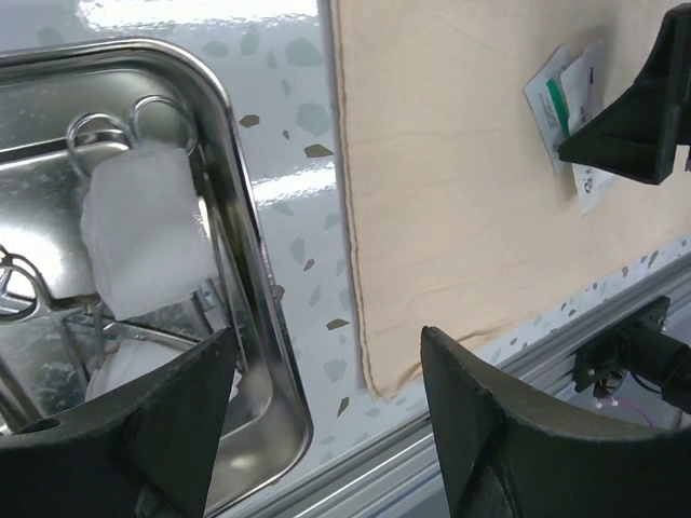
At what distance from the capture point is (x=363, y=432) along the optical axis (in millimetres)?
351

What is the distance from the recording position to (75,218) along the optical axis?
0.613ft

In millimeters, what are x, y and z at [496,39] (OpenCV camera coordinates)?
(94, -145, 272)

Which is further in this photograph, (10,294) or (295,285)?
(295,285)

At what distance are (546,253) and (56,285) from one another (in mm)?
374

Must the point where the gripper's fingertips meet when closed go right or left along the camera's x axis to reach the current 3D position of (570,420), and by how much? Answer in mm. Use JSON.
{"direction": "right", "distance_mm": 45}

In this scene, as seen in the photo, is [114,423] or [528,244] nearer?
[114,423]

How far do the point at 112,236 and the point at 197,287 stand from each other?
4.8 centimetres

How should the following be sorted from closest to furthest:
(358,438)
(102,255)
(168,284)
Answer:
(102,255) → (168,284) → (358,438)

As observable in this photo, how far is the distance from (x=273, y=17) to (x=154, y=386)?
18.3 cm

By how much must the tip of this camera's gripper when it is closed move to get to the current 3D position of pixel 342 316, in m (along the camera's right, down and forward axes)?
(0.001, 0.013, 0.145)

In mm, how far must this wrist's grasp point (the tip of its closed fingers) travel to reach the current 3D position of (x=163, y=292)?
96

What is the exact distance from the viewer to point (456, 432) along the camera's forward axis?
10.5 cm

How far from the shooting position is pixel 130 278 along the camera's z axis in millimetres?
186

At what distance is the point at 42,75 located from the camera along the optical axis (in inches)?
6.43

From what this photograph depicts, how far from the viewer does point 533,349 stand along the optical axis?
18.00 inches

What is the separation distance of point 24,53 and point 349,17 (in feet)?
0.483

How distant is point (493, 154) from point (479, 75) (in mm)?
59

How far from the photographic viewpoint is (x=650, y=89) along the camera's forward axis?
258 mm

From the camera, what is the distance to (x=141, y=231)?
0.183 meters

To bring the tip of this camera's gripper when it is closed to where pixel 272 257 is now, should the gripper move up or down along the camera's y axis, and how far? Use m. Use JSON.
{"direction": "up", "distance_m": 0.027}

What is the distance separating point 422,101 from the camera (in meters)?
0.260

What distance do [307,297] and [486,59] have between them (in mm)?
195

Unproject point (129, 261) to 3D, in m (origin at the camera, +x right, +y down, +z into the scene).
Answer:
(-0.097, 0.000, 0.182)

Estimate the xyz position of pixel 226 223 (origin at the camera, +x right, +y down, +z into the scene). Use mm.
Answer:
(-66, -20, 218)

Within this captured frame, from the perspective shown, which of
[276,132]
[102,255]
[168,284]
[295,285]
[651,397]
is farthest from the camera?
[651,397]

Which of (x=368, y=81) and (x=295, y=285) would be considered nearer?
(x=368, y=81)
